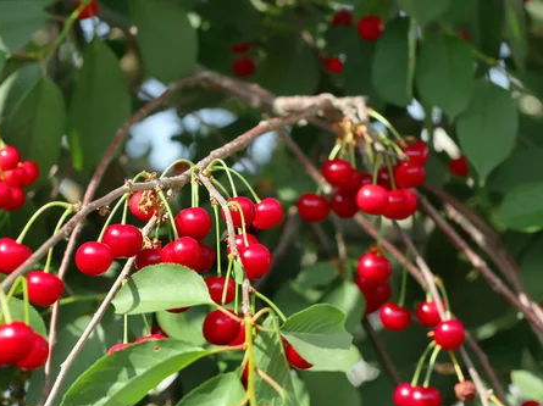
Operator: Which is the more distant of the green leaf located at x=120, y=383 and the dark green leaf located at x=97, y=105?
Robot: the dark green leaf
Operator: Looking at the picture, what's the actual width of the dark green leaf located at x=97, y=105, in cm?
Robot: 3.7 centimetres
